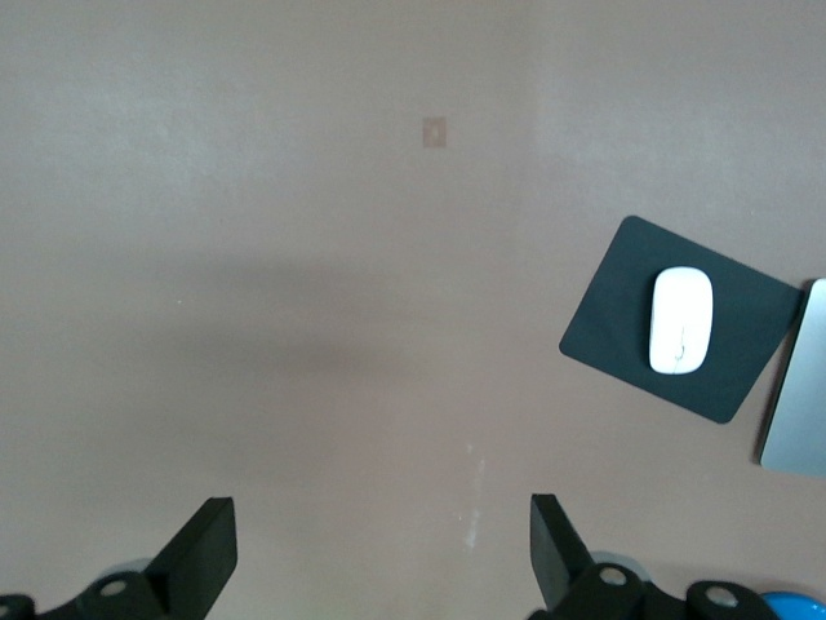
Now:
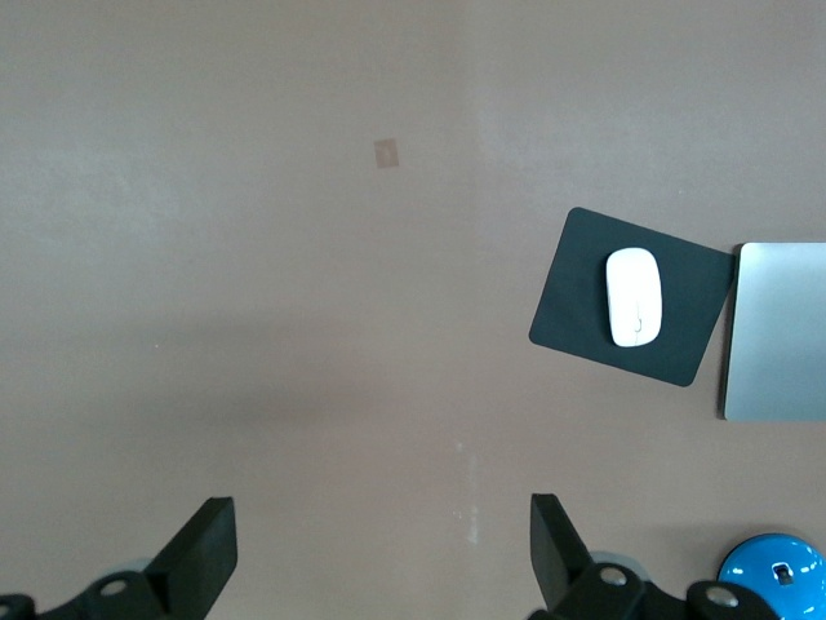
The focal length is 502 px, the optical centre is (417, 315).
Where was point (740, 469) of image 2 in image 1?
[768, 520]
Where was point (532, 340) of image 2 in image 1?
[562, 350]
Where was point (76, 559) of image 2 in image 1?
[85, 494]
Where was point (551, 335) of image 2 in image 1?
[583, 348]
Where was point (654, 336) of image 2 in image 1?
[697, 366]
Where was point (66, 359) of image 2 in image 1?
[92, 302]
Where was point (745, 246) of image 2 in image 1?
[817, 282]
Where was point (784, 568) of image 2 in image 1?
out of view
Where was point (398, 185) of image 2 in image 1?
[442, 168]
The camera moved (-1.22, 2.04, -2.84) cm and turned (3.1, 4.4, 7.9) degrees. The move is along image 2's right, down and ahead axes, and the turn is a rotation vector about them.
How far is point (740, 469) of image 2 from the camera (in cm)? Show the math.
Same point in image 1: (768, 520)
Lens distortion: small
With the camera's turn undone = (768, 520) rotated by (-3.1, -4.4, -7.9) degrees = (745, 494)
Shift in y = 494 - 469 = 25 px
Pixels from centre = 494 - 315 = 179 px
Depth = (focal length · move down - pixels from centre · move ahead) / shift = (502 · 2.04 - 179 · (-2.84)) / 25 = (1024.08 - (-508.36)) / 25 = 1532.44 / 25 = 61.3 cm
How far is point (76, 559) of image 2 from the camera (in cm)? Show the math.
Same point in image 1: (85, 494)
Lens distortion: small
With the camera's turn undone = (85, 494) rotated by (-3.1, -4.4, -7.9) degrees = (50, 587)
Shift in y = 587 - 559 = 28 px
Pixels from centre = 587 - 315 = 272 px
Depth = (focal length · move down - pixels from centre · move ahead) / shift = (502 · 2.04 - 272 · (-2.84)) / 28 = (1024.08 - (-772.48)) / 28 = 1796.56 / 28 = 64.2 cm
